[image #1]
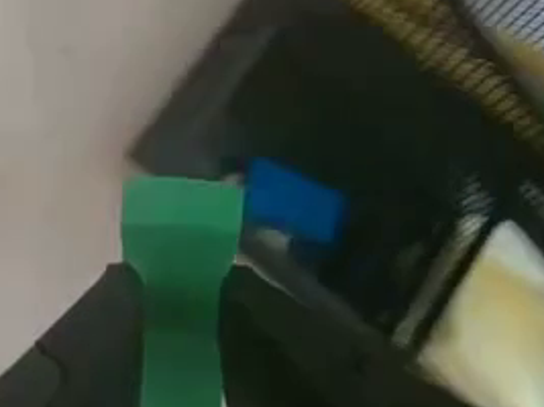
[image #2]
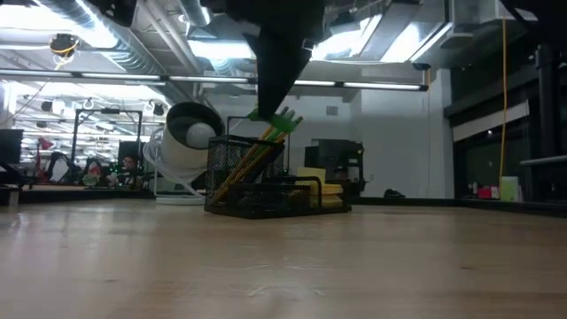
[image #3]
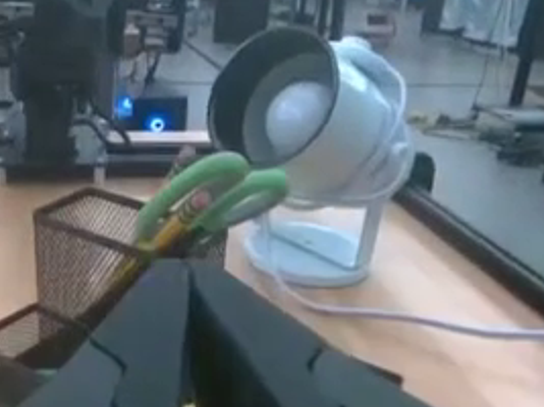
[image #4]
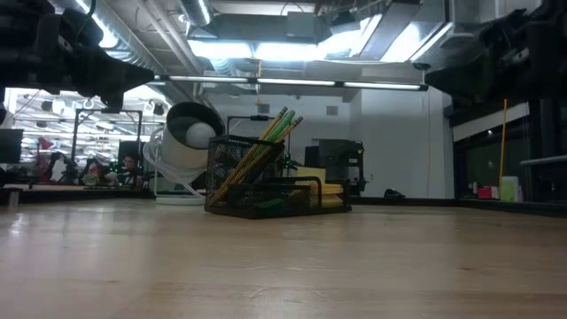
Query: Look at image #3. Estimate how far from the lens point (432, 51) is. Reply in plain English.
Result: Its depth is about 5.000 m.
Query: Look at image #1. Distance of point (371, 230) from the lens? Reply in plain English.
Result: It's 0.252 m away.
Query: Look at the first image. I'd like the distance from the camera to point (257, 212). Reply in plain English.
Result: 0.227 m, roughly.
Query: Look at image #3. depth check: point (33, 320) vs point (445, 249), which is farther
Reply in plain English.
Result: The farther one is point (445, 249).
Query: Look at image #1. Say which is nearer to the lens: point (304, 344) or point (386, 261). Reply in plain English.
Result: Looks like point (304, 344).
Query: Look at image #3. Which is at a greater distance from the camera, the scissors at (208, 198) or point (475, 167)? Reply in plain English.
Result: Point (475, 167) is the more distant one.
